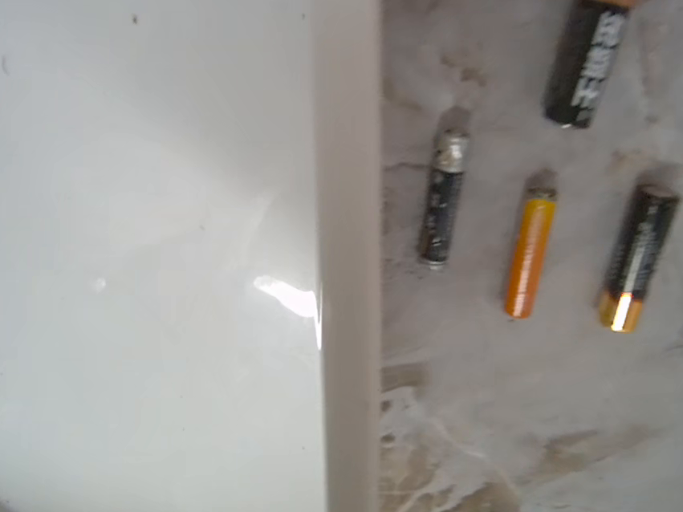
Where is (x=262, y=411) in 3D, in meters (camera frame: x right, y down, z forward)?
(-0.022, 0.041, 0.153)

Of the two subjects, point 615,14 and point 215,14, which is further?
point 615,14

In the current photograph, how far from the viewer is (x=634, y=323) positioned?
0.641 feet

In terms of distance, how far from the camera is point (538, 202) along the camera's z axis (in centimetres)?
17.3

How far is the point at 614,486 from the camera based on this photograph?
0.251m

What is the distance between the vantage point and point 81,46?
0.121m

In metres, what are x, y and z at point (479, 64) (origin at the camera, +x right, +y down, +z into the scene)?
(0.041, -0.053, 0.160)

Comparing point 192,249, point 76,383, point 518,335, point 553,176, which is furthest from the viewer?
point 518,335

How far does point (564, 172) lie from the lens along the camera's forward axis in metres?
0.179

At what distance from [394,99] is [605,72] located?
6.1 cm

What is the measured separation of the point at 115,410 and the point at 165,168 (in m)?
0.072

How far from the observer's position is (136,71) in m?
0.122

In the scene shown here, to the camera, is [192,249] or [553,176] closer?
[192,249]

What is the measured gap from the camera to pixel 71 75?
124mm

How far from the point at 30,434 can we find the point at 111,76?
4.22 inches

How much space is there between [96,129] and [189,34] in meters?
0.032

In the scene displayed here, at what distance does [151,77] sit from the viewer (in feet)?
0.400

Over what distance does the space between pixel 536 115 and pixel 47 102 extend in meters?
0.137

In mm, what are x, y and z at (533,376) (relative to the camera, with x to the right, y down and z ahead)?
(77, 45, 215)

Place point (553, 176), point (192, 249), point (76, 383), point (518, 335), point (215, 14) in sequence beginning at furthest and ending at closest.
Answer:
point (518, 335), point (553, 176), point (76, 383), point (192, 249), point (215, 14)

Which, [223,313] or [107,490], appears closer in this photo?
[223,313]

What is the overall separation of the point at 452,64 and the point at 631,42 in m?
0.057

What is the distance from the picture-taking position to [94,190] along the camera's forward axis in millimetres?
134
